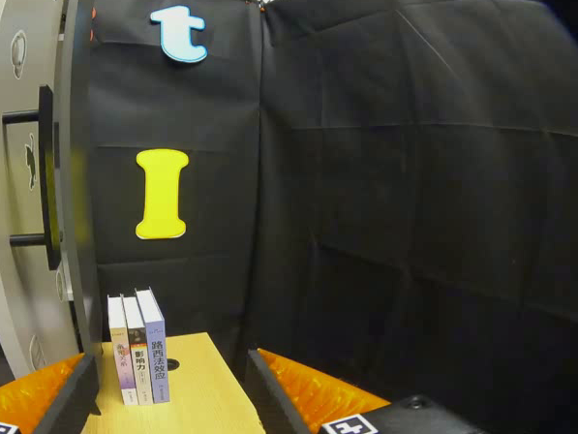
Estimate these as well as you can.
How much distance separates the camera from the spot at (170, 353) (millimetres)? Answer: About 727mm.
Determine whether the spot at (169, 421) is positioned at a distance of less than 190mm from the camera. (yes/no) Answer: no
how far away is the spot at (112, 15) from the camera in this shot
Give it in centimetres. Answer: Approximately 72.2cm.
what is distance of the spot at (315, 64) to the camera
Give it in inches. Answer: I'd say 36.1in.
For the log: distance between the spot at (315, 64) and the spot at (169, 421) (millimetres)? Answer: About 1160mm.
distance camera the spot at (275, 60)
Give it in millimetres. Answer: About 1047mm from the camera.
